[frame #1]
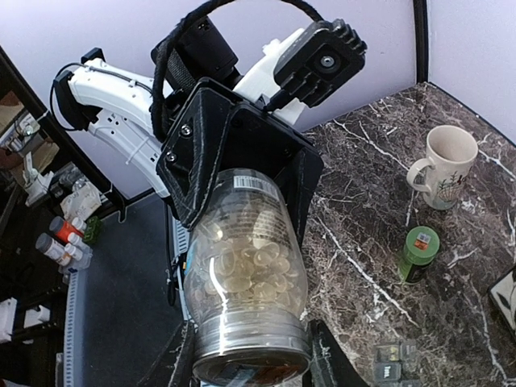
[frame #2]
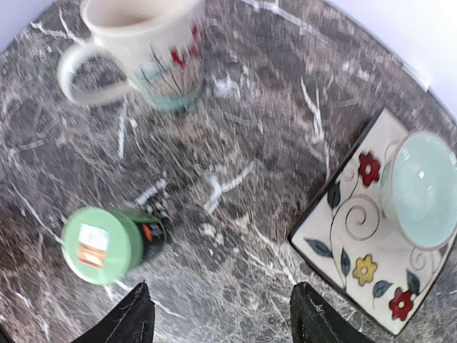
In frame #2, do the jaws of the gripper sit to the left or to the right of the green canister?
Right.
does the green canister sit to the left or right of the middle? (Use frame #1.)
Right.
